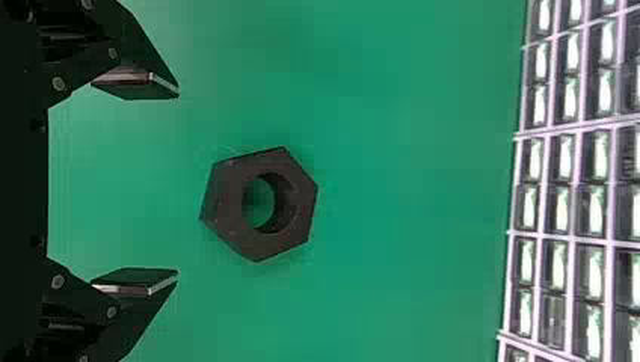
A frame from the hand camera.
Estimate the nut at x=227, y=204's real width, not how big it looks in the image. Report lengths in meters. approx. 0.098 m
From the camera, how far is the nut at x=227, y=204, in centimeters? approx. 25.0 cm
